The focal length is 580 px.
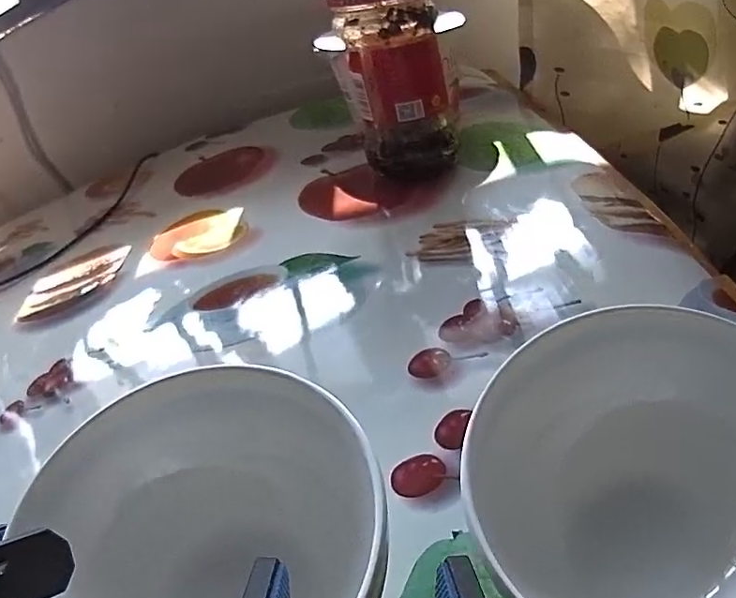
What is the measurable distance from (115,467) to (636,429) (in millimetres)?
158

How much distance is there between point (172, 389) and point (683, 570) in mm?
166

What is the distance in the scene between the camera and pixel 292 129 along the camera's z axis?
0.519 m

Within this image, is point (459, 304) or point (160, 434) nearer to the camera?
point (160, 434)

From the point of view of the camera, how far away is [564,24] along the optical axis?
17.81 inches

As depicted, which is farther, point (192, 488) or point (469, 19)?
point (469, 19)

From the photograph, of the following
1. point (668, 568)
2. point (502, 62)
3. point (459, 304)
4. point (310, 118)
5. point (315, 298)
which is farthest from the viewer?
point (502, 62)

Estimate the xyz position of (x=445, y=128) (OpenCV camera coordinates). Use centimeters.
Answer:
(5.1, -11.5, 37.2)

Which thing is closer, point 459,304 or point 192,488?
point 192,488

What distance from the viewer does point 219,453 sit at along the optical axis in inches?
6.28

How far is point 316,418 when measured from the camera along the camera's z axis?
5.85 inches

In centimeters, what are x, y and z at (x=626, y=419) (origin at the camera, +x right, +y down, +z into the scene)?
(7.7, 3.3, 15.7)

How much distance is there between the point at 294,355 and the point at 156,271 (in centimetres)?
15.2

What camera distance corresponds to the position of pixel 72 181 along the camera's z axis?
59.6 centimetres

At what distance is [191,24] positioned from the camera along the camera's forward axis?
52.8cm

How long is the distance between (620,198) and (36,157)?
592 mm

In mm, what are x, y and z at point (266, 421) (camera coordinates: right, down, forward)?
(-28, 34, 157)

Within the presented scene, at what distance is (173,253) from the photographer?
0.382 m

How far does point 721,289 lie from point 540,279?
93 millimetres

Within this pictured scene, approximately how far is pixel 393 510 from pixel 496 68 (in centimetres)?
52.1

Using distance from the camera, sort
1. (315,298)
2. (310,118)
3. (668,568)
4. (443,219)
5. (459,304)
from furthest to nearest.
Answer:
(310,118) > (443,219) > (315,298) > (459,304) > (668,568)

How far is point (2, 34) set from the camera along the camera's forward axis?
19.21 inches

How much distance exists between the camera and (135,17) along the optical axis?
0.513m
